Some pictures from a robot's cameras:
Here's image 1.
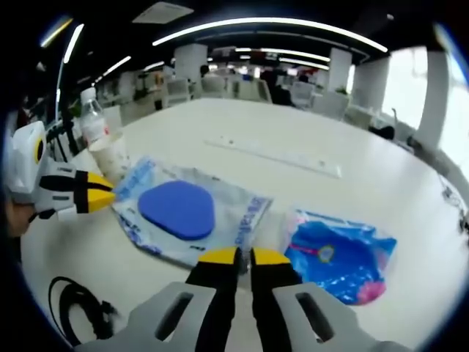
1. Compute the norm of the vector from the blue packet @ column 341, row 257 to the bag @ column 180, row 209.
180 millimeters
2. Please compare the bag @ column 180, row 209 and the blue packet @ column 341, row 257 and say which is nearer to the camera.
the blue packet
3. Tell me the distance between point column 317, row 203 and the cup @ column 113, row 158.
297 millimeters
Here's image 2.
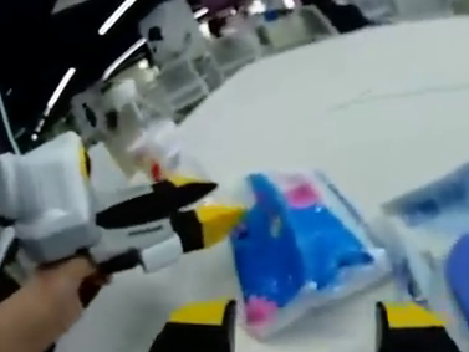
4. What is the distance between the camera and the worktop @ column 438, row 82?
272 millimeters
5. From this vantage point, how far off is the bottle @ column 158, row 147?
266 millimeters
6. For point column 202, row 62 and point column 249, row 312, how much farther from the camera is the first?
2705 millimeters
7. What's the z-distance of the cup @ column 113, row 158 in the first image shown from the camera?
167 millimeters
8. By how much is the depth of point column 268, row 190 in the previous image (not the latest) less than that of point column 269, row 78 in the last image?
441 millimeters
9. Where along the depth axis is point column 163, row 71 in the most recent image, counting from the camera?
2745 millimeters
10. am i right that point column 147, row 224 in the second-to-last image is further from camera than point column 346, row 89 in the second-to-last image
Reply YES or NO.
NO
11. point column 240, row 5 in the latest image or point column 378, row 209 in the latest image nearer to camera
point column 378, row 209 in the latest image
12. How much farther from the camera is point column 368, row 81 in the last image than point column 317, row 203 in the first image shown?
174 millimeters
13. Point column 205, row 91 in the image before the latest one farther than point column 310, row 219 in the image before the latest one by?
2222 millimeters
